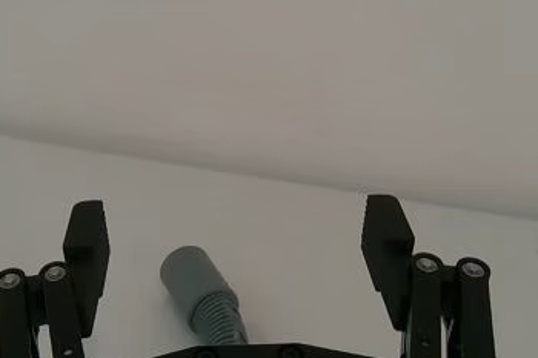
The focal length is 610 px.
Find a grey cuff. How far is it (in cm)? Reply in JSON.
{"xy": [191, 280], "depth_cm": 29.0}
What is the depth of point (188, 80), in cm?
42.4
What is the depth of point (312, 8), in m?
0.37
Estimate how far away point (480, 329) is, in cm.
13.3
